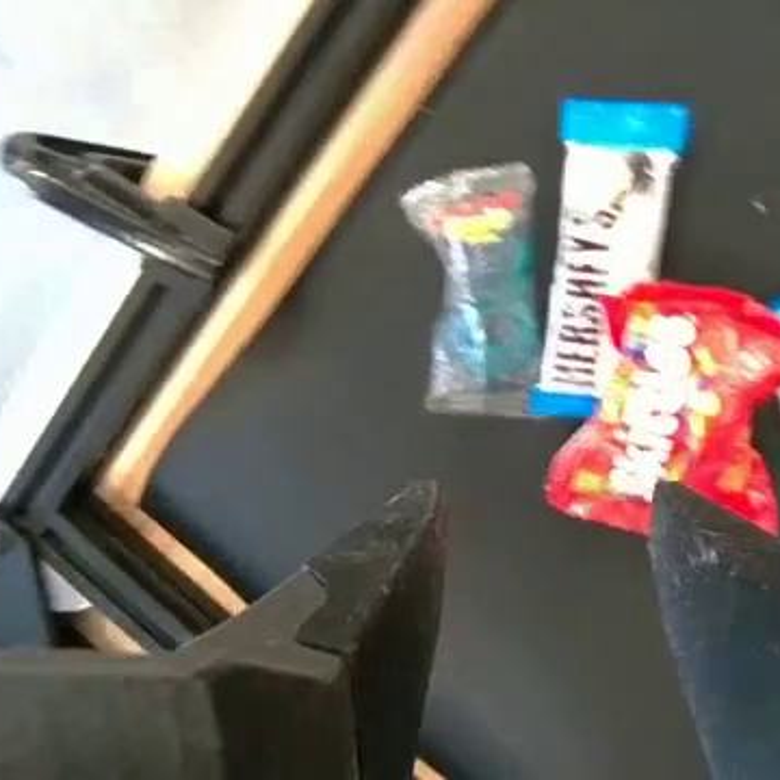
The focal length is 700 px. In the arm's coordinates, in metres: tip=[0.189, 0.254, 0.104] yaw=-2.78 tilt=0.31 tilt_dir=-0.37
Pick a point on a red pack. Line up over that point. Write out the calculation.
Red pack: pixel (674, 412)
Spot straight below the gripper: (604, 416)
Error right in the image ≈ 0.019 m
Error up in the image ≈ 0.001 m
Image right, in the arm's axes = (cos(yaw), sin(yaw)) = (cos(-2.78), sin(-2.78)) = (-0.935, -0.354)
Image up, in the arm's axes = (-sin(yaw), cos(yaw)) = (0.354, -0.935)
Move = error right · image right + error up · image up = 0.019 · (-0.935, -0.354) + 0.001 · (0.354, -0.935) = (-0.017, -0.008) m
Target = tip + move = (0.189, 0.254) + (-0.017, -0.008) = (0.172, 0.246) m
Length of the move = √((-0.017)² + (-0.008)²) = 0.019 m
Already lined up (within 0.02 m)? 0.019 < 0.02, so yes
